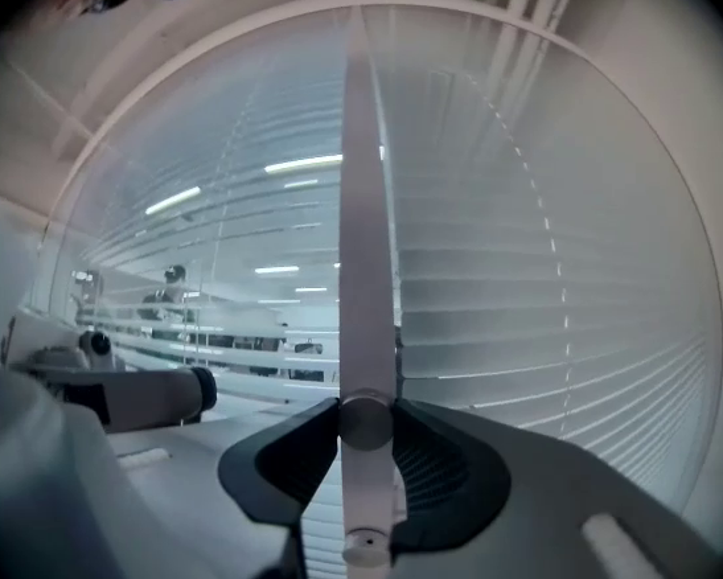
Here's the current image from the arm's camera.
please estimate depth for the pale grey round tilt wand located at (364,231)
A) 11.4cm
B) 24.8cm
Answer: A
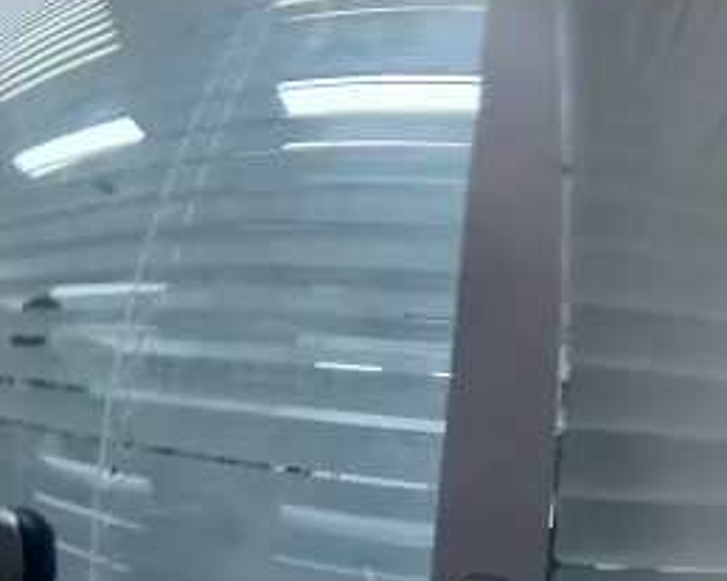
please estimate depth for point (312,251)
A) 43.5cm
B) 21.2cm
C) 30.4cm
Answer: B
